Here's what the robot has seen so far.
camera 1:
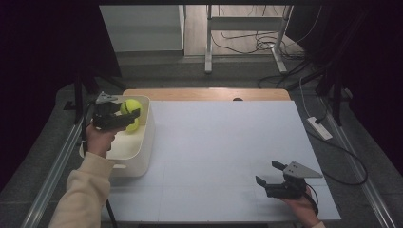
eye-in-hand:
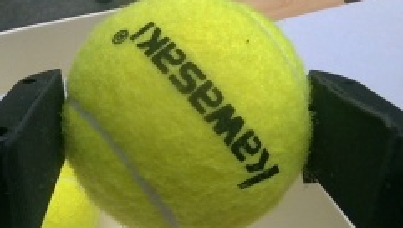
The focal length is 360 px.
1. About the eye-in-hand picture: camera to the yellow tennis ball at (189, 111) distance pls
Roughly 8.8 cm from the viewpoint.
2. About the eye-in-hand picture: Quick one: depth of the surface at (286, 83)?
It's 9.7 cm away.
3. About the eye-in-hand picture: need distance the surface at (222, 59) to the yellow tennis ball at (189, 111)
Around 1.5 cm.
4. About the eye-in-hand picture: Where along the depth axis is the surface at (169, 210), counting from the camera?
Maybe 9.3 cm.
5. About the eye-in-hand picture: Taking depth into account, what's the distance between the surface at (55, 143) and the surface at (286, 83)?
Straight line: 6.4 cm.
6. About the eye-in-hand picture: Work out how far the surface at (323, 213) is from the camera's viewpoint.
13.4 cm.
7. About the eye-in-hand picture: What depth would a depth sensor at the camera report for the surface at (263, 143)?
Approximately 9.3 cm.
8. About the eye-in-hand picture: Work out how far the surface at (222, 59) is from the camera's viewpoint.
Approximately 9.0 cm.
